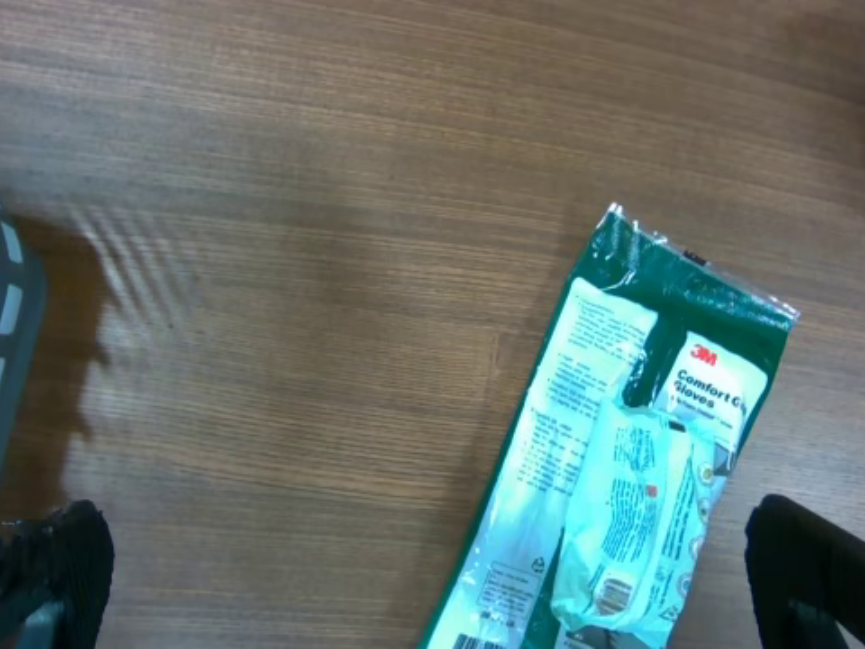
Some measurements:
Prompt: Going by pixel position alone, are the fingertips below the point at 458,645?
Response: no

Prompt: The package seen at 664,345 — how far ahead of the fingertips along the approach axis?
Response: ~21.7 cm

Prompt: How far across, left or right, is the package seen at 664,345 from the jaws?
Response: 12.3 cm to the right

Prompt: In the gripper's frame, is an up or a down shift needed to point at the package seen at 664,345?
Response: down

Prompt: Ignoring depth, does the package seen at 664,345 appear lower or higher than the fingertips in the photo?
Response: higher

